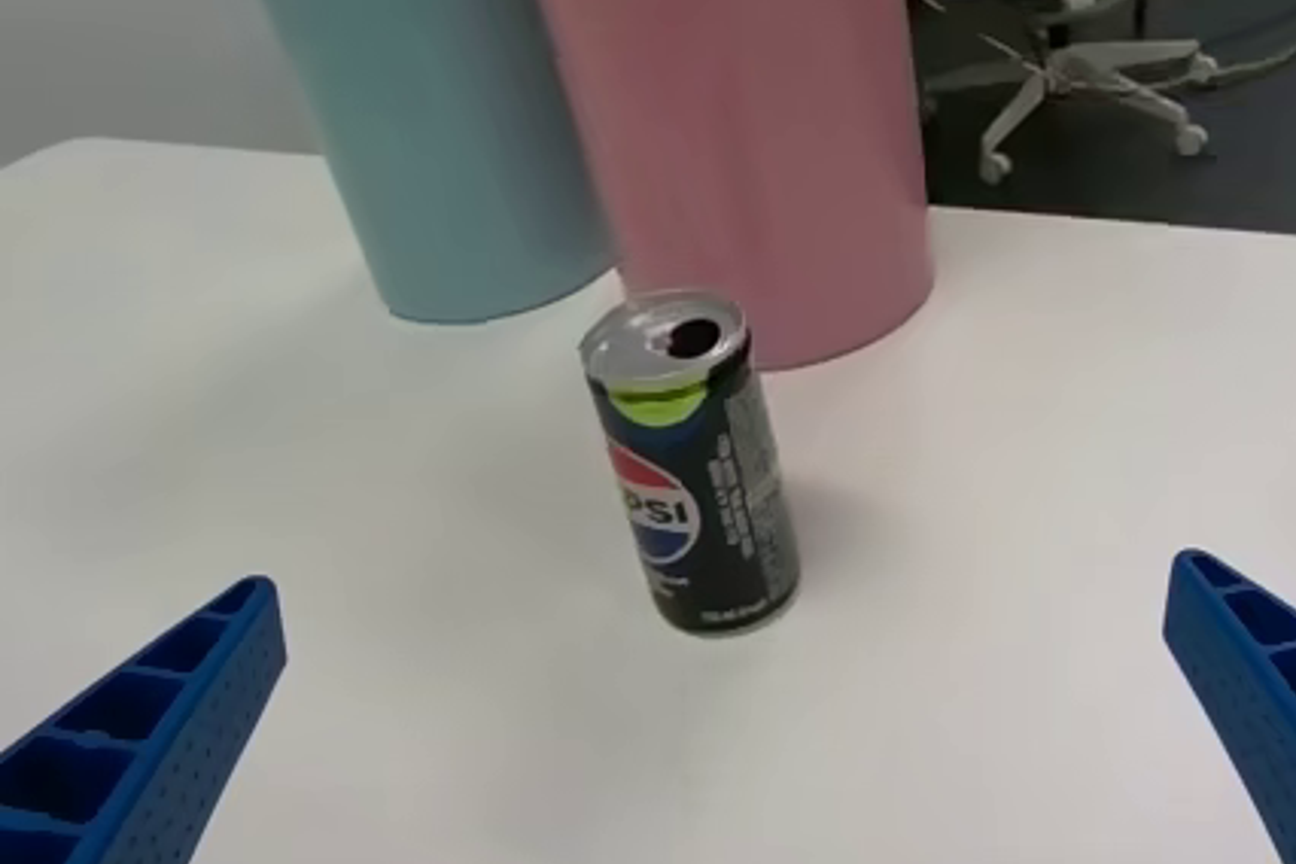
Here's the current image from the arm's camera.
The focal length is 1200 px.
What is the true length of the can, not its size in pixels?

11.3 cm

Is the breadth of the can smaller than 9.5 cm? (yes/no)

yes

Find the depth of the can.

35.7 cm

